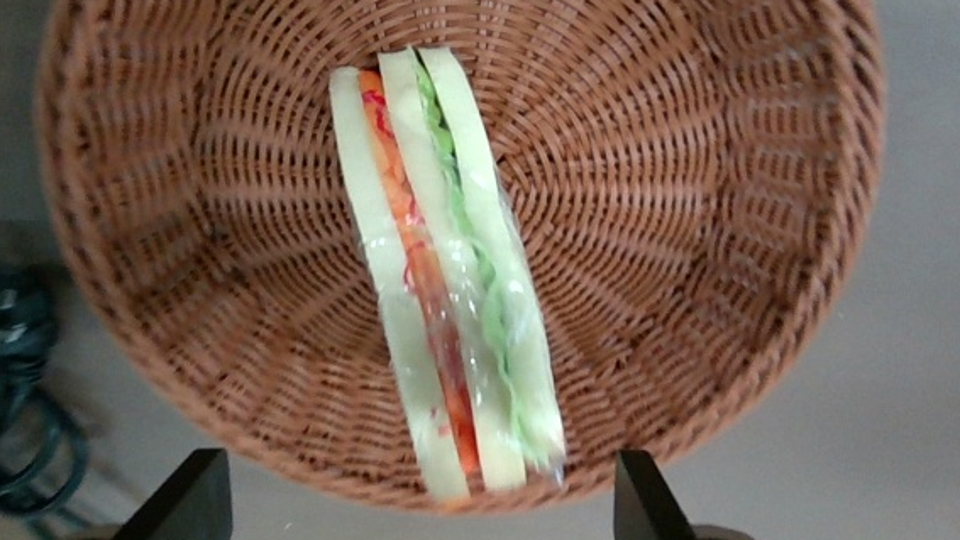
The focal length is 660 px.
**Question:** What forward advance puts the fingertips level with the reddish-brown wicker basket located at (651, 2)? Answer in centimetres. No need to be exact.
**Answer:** 10 centimetres.

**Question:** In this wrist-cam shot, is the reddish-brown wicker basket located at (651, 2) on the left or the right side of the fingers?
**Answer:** Right.

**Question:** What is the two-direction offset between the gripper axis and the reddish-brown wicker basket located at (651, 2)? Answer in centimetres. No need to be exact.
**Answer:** 8 centimetres right and 13 centimetres up.

